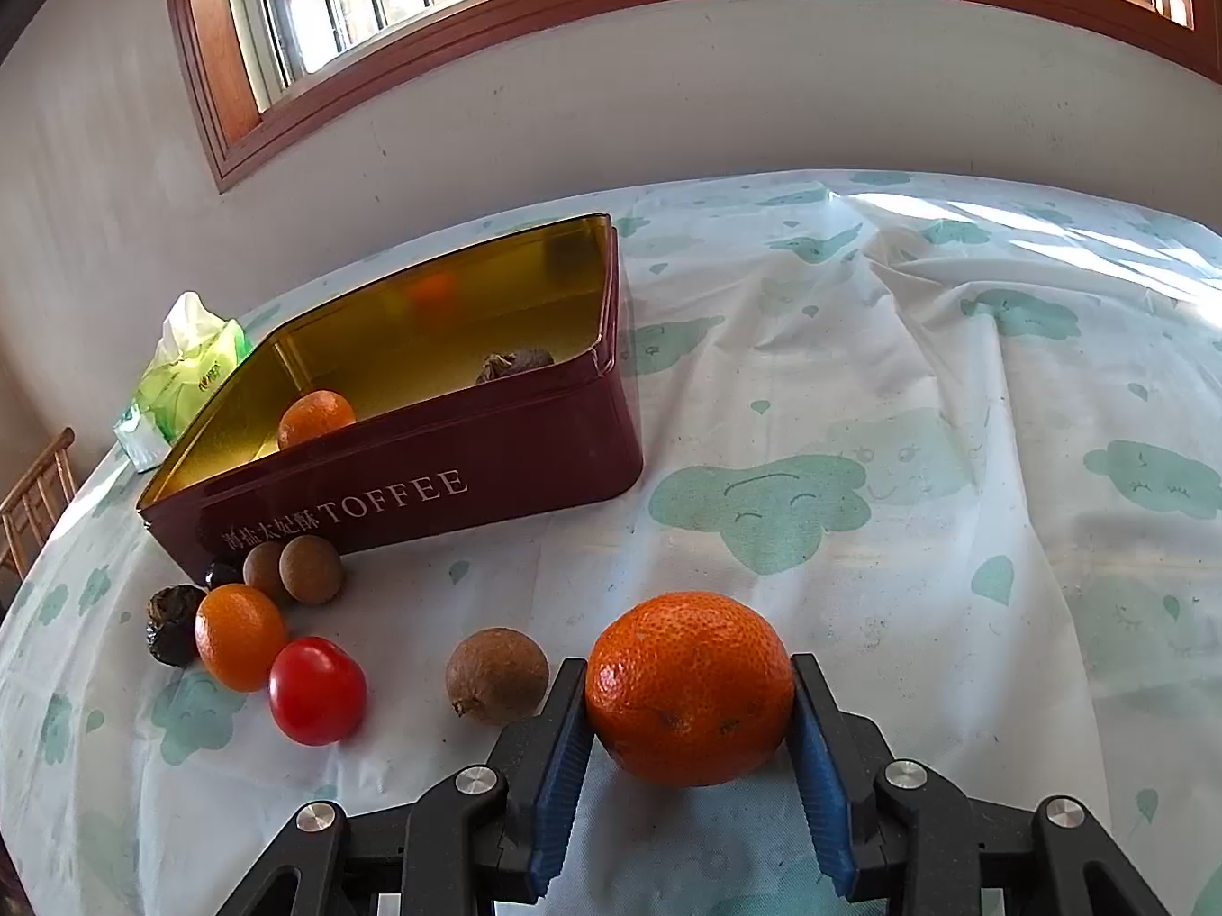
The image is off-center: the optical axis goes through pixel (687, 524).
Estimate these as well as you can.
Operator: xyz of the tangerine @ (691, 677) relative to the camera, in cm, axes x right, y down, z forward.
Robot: 0.1, 2.6, 9.6
